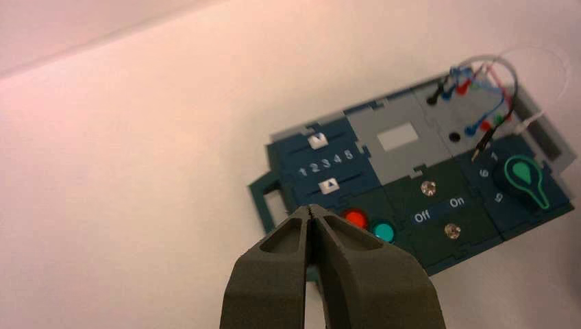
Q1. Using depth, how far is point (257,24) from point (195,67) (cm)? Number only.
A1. 13.6

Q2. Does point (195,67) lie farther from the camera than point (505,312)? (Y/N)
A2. Y.

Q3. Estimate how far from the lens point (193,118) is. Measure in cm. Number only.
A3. 46.2

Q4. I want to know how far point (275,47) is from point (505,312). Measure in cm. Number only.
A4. 50.8

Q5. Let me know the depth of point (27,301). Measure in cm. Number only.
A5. 37.5

